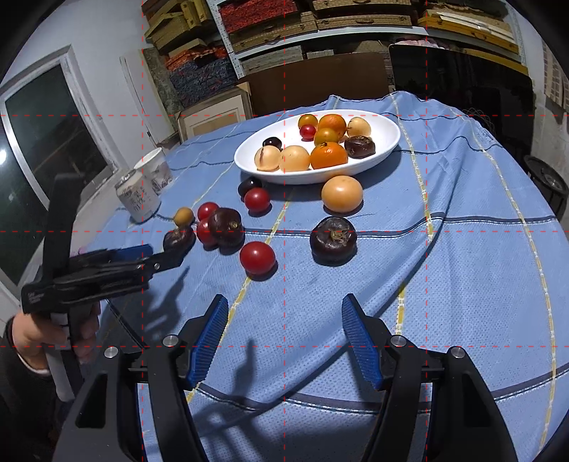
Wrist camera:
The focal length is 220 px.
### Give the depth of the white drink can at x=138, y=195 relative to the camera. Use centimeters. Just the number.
31.8

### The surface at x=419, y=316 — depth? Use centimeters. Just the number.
12.8

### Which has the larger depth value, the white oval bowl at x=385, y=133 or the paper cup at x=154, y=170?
paper cup

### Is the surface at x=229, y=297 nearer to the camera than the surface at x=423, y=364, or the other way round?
surface at x=423, y=364

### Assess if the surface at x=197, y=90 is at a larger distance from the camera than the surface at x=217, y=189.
yep

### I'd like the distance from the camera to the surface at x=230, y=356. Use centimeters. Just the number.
14.9

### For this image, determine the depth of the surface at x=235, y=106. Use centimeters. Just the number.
117.9

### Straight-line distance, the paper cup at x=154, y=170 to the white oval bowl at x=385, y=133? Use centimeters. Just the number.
43.2

